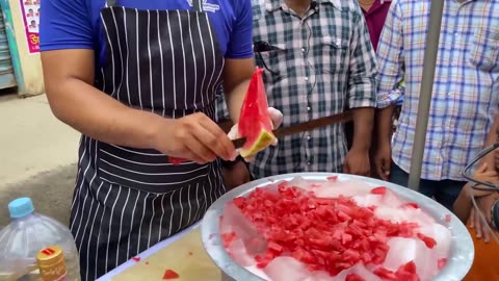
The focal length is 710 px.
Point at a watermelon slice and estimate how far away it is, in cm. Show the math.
Location: (255, 118)
Edge pixels: (254, 154), (257, 68)
Size in the image = √((257 − 254)² + (154 − 68)²) = 86 px
Physical size ≈ 18.0 cm
Distance = focal length × physical size / size in the image = 710 × 18.0 / 86 = 148.6 cm
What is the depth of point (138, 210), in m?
1.75
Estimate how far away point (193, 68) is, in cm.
171.2
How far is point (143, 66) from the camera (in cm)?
167.2
